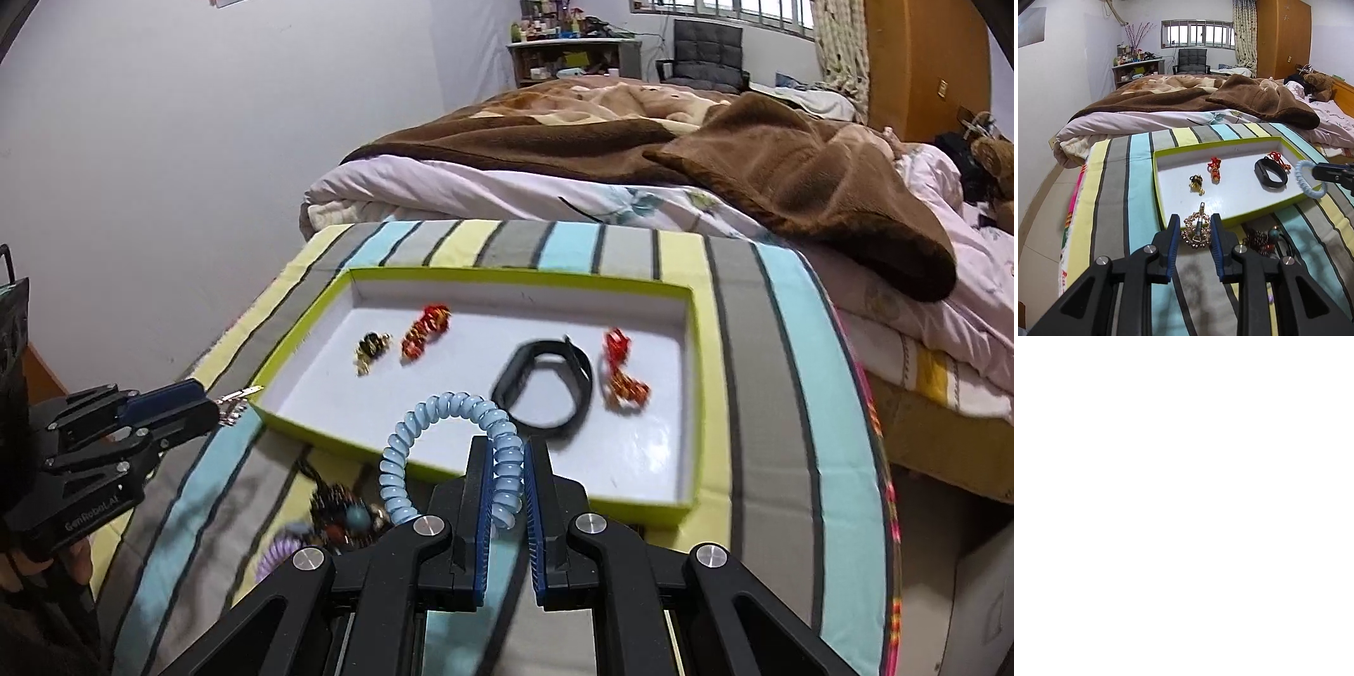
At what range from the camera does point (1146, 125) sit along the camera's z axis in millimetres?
545

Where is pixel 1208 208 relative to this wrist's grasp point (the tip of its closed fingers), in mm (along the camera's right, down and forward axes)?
(24, 13, 85)

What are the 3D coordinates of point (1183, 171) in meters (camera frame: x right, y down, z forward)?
(-0.004, 0.006, 0.273)

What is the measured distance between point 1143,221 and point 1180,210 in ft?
0.176

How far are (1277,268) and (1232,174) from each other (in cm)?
21.2

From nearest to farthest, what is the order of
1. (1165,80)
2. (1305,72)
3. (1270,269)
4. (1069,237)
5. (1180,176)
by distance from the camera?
(1270,269) → (1069,237) → (1180,176) → (1165,80) → (1305,72)

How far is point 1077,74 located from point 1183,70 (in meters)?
1.574

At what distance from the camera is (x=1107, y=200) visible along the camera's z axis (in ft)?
0.745

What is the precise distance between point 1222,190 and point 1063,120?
5.041 ft

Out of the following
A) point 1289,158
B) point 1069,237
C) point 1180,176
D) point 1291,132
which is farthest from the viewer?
point 1291,132

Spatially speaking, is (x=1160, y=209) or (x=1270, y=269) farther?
(x=1160, y=209)

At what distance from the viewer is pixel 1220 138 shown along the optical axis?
0.349m

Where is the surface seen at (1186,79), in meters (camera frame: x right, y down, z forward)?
(-0.005, -0.681, 1.078)

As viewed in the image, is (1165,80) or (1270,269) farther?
(1165,80)

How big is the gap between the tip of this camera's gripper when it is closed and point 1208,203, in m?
0.094

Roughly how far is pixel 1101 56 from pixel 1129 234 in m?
2.291

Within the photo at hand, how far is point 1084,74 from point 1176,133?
67.80 inches

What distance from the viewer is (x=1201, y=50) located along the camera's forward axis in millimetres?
1974

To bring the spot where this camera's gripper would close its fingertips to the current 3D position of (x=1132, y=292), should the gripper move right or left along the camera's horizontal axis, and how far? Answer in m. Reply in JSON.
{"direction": "left", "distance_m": 0.028}

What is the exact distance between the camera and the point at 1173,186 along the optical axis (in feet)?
0.813

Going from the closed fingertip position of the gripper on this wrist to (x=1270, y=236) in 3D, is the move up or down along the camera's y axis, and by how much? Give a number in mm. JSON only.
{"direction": "down", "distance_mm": 37}

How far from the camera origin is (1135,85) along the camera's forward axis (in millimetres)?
918

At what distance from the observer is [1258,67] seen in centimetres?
191.3

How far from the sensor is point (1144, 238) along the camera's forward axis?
181 mm

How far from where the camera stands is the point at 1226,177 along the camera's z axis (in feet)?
0.844

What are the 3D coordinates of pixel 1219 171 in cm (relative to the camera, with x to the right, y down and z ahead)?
(5.5, 0.5, 26.3)

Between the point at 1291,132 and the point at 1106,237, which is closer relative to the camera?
the point at 1106,237
